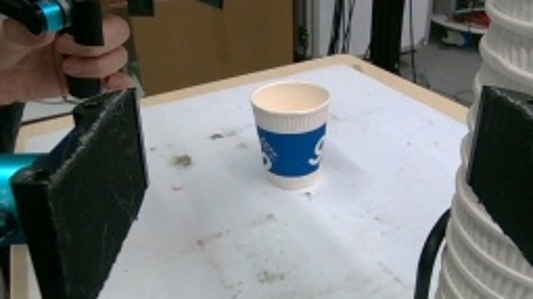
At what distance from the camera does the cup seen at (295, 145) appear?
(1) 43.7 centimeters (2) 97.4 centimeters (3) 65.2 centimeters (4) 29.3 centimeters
1
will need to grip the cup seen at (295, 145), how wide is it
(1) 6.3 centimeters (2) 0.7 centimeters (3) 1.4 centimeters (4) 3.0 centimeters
1
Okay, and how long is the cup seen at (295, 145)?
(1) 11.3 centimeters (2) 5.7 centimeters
1
